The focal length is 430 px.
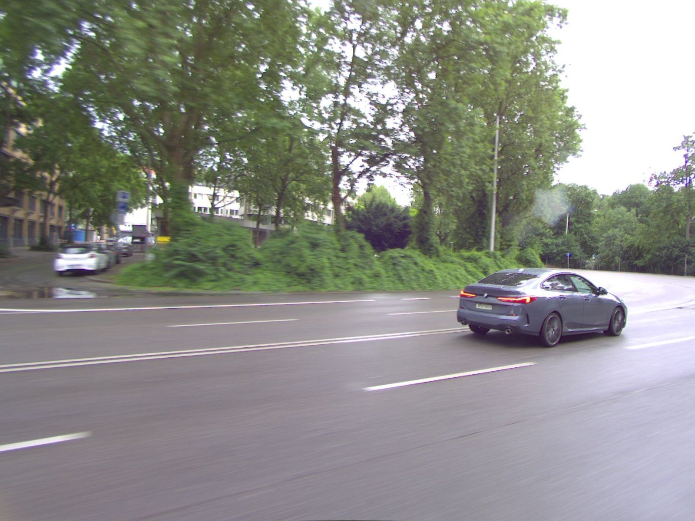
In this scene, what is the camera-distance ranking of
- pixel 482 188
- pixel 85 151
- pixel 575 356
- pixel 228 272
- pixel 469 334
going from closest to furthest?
pixel 575 356
pixel 469 334
pixel 228 272
pixel 482 188
pixel 85 151

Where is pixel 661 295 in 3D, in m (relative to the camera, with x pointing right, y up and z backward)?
(15.66, -1.66, -21.18)

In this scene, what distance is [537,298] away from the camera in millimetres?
7791

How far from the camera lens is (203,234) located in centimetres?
1944

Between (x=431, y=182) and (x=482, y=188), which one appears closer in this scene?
(x=431, y=182)

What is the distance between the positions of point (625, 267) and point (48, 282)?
89.2m

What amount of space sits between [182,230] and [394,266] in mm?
10981

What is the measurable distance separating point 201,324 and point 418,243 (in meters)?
23.0

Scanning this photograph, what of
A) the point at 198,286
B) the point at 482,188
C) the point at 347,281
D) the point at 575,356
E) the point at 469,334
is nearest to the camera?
the point at 575,356

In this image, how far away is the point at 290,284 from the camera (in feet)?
66.0

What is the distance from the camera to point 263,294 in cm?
1669

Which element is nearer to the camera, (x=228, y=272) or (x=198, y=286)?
(x=198, y=286)

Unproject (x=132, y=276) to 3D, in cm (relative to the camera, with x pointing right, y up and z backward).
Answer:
(-923, -67, -1845)

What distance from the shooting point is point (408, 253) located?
82.6 feet

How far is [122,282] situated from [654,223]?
280ft

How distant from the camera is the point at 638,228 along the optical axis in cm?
7640

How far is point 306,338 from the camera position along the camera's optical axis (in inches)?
310

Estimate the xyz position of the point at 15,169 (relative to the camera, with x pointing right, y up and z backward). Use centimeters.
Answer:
(-2600, 684, -3378)

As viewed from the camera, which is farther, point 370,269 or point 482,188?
point 482,188

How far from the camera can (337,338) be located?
7845mm

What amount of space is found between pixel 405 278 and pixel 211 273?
1043cm

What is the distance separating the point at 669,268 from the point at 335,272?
236ft

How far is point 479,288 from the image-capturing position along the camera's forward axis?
735 cm
